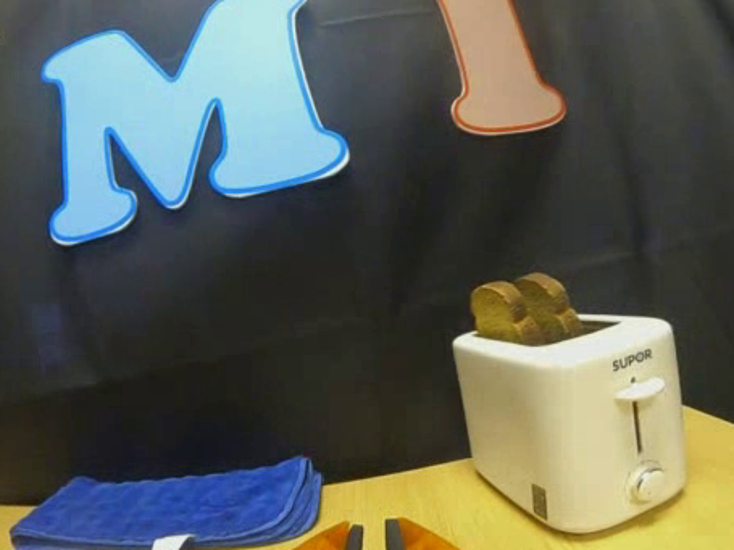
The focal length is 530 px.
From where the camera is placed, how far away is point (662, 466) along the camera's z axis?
10.83 inches

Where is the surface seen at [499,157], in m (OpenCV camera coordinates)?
(0.155, -0.158, 0.574)

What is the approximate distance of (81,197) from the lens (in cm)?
50.2

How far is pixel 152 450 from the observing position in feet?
1.655

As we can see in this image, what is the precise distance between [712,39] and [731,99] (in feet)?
0.361

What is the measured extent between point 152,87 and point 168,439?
458mm

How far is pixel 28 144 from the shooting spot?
0.503 meters

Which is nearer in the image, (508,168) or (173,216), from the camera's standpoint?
(173,216)

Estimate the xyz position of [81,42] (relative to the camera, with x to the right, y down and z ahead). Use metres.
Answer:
(-0.368, -0.352, 0.531)

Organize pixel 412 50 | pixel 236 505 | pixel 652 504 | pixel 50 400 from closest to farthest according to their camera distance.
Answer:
pixel 652 504
pixel 236 505
pixel 50 400
pixel 412 50

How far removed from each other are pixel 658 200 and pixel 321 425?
0.517m

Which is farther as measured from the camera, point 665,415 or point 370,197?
point 370,197

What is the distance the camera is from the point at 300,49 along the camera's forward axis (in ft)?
1.833

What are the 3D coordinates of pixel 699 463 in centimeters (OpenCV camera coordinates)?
(27.2, 16.8, 32.6)

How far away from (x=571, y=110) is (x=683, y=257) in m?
0.254

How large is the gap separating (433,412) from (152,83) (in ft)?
1.758

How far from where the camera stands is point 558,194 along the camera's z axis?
57.9cm

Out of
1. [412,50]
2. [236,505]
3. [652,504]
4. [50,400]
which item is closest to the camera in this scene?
[652,504]

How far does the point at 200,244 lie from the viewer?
513 millimetres

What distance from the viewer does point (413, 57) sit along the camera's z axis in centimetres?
57.7

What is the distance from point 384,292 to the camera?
532 millimetres

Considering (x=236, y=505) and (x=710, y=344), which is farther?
(x=710, y=344)

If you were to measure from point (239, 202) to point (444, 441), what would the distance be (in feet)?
1.202
